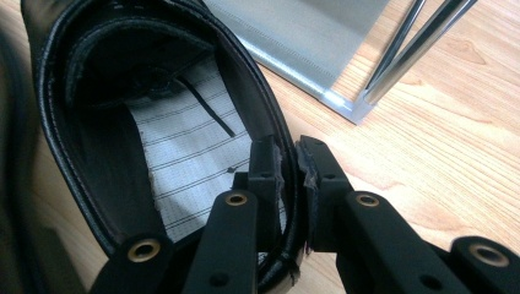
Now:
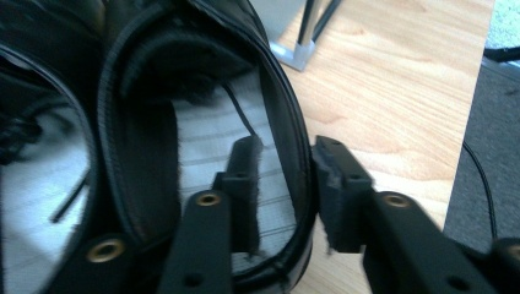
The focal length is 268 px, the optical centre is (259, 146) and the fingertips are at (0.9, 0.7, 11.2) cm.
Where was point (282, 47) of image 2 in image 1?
[340, 96]
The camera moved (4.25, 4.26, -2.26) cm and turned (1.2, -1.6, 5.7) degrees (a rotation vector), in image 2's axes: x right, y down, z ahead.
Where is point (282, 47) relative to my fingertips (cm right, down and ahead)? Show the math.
Same point in image 1: (340, 96)
Lens distortion: small
Without the rotation = (340, 96) rotated by (-1.2, 1.6, -5.7) degrees = (343, 93)
Parallax in x = 343 - 282 = 61 px
Pixels from centre = 343 - 259 = 84 px
Depth = (focal length * move right - pixels from centre * move ahead) / parallax = (268 * 4.25 - 84 * (-2.26)) / 61 = (1139 - (-189.84)) / 61 = 1328.84 / 61 = 21.8 cm
Right of the camera = (x - centre x) * depth / focal length = (282 - 259) * 21.8 / 268 = 1.9 cm
Down from the camera = (y - centre y) * depth / focal length = (47 - 146) * 21.8 / 268 = -8.1 cm
Offset = (right, down, depth) - fingertips = (1.9, -8.1, 21.8) - (0.9, 0.7, 11.2) = (1.0, -8.8, 10.6) cm
Between the fingers? no
